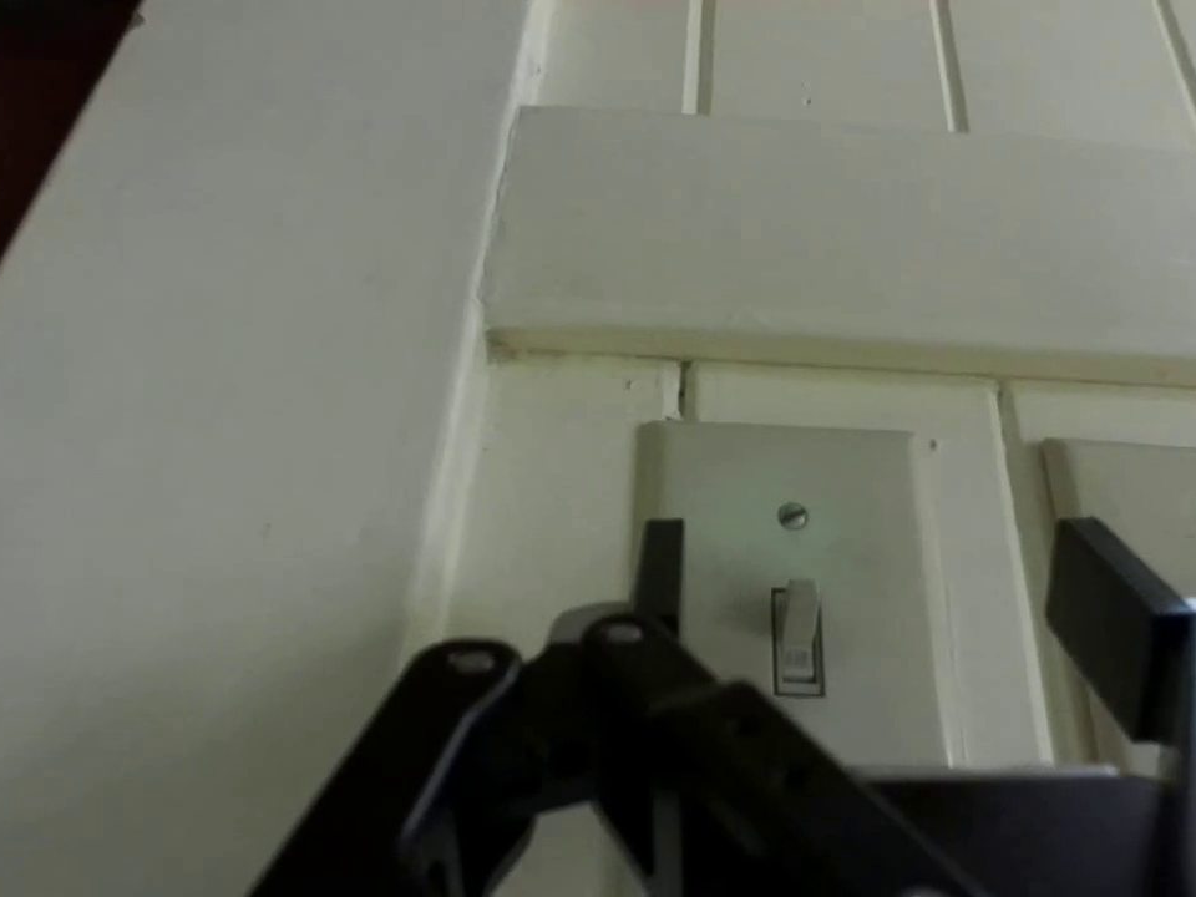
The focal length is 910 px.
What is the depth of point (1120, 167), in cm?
25.8
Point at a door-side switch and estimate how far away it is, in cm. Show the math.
Pixel: (797, 629)
Endpoints: (795, 579), (799, 698)
Size in the image = √((799 − 795)² + (698 − 579)²) = 119 px
Real size ≈ 2.5 cm
Depth = focal length × real size / size in the image = 910 × 2.5 / 119 = 19.1 cm
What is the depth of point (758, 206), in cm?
24.1
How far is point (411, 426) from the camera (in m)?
0.20
